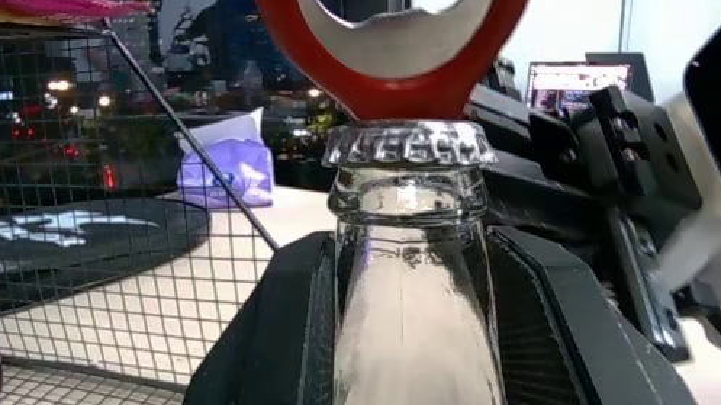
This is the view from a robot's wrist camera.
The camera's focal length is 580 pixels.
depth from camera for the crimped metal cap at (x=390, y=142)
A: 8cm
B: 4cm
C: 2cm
A
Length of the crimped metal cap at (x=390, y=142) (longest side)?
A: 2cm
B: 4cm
A
